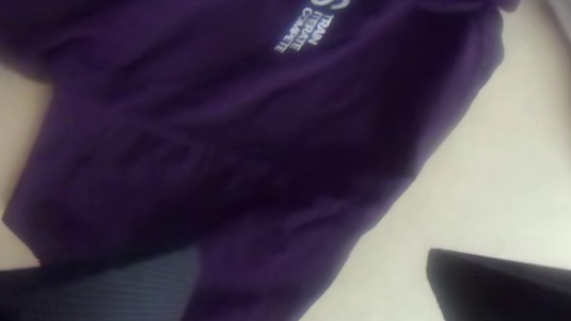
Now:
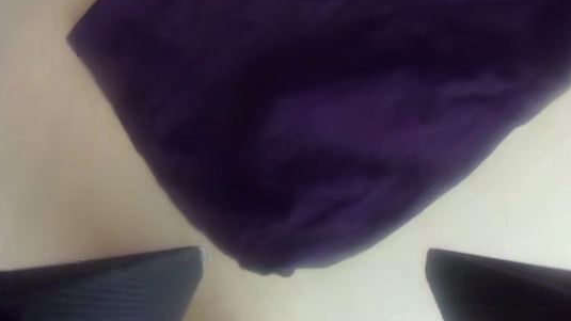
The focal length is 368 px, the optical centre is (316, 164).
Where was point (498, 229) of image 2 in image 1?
[381, 315]
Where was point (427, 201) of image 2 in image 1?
[298, 313]
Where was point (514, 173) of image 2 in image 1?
[383, 264]
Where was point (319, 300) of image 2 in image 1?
out of view
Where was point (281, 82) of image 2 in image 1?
[162, 242]
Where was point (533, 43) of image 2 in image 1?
[372, 146]
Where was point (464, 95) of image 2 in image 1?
[305, 222]
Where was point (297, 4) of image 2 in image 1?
[163, 170]
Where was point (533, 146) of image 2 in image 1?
[397, 236]
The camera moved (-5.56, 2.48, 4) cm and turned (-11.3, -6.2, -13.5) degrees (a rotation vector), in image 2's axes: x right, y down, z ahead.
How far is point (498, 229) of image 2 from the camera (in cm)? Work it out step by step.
Same point in image 1: (381, 315)
Lens distortion: too large to triangulate
Estimated depth ~ 18.4 cm
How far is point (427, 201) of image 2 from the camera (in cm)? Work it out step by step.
Same point in image 1: (298, 313)
Lens distortion: too large to triangulate
Estimated depth ~ 16.7 cm
